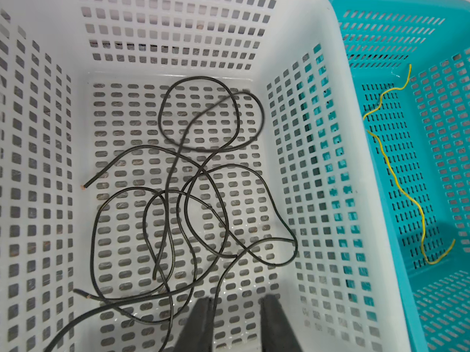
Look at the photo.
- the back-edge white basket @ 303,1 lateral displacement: right: 67 mm
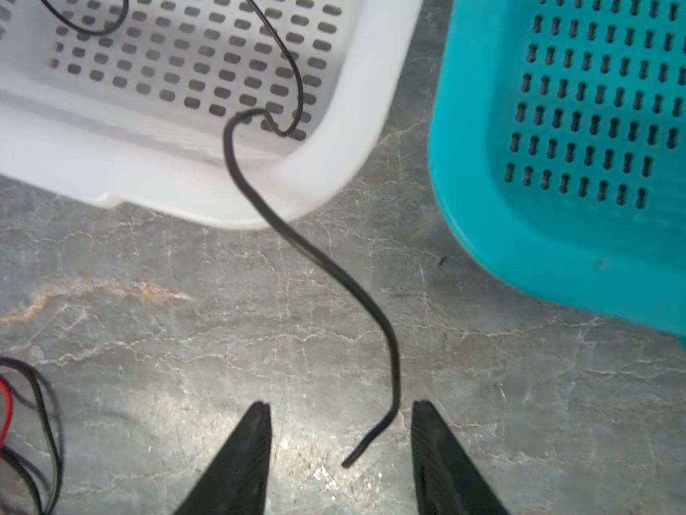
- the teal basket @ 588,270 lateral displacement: right: 56 mm
